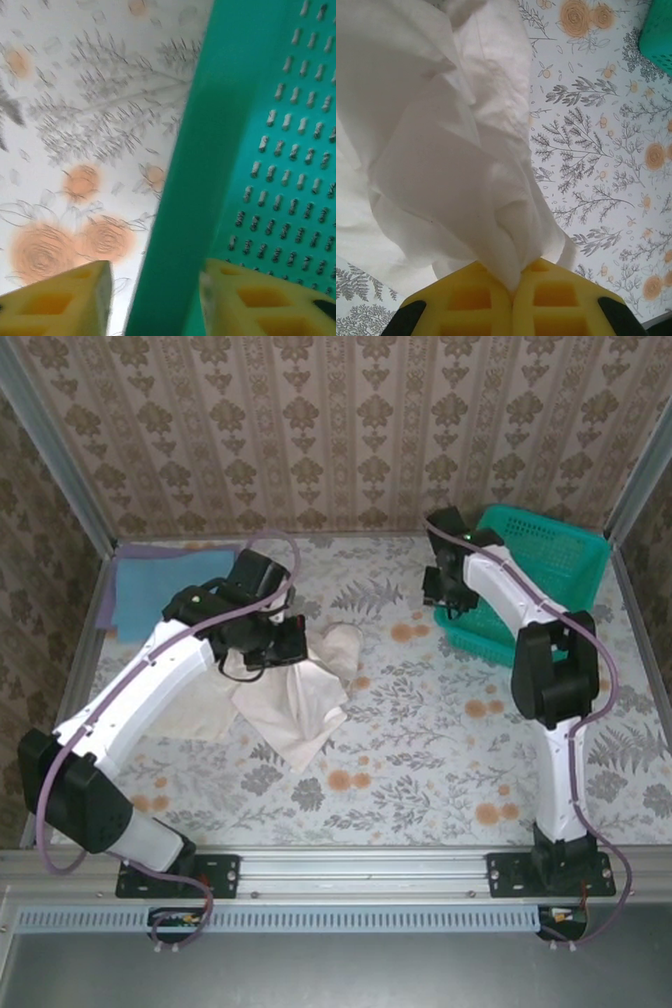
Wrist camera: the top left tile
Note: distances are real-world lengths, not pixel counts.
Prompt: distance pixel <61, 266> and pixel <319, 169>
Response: 6.3 in

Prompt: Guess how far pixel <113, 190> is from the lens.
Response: 6.4 in

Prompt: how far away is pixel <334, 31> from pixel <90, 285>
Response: 6.4 in

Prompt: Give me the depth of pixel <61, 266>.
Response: 6.6 in

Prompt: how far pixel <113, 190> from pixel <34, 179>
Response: 1.9 in

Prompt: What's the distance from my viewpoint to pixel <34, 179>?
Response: 6.4 in

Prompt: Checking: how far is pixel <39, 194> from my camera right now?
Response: 6.4 in

